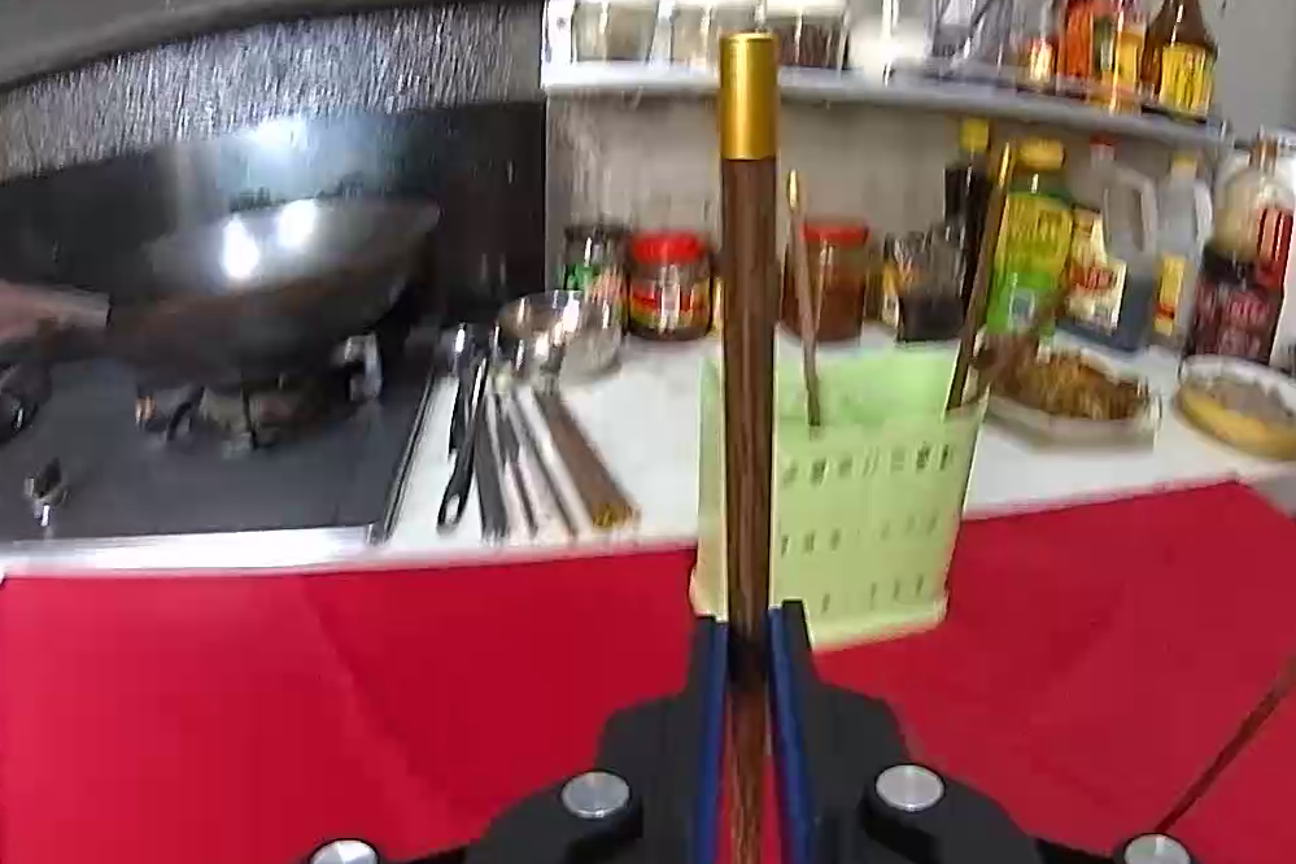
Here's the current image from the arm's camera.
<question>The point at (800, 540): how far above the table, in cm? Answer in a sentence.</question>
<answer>Its height is 6.9 cm.</answer>
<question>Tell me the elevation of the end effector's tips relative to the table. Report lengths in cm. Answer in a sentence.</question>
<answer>I'd estimate 19.7 cm.</answer>
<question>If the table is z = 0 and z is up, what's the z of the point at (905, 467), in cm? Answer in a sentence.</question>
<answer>Its height is 10.4 cm.</answer>
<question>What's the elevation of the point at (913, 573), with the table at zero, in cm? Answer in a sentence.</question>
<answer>Its height is 3.5 cm.</answer>
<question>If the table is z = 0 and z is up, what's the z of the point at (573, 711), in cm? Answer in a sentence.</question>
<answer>Its height is 0.0 cm.</answer>
